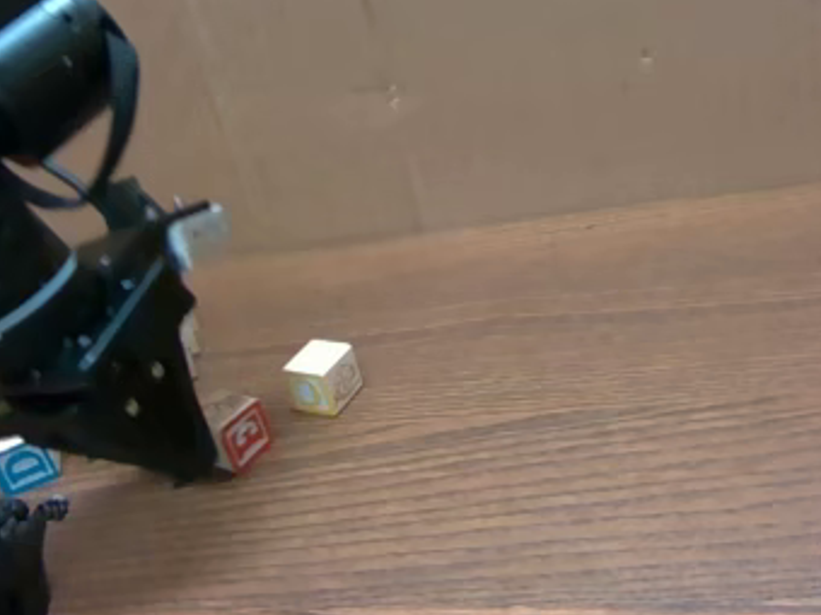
Quick sanity check: is the blue-lettered cube at (25, 466) closer than 60cm to the end effector tips?
Yes
